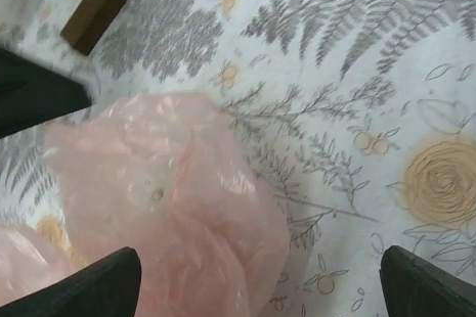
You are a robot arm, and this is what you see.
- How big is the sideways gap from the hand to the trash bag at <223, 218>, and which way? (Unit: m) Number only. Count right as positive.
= -0.018
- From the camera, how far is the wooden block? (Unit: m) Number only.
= 0.349
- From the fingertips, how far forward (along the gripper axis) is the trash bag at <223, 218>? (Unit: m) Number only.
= 0.049
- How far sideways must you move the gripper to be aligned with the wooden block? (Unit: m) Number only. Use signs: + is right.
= -0.128
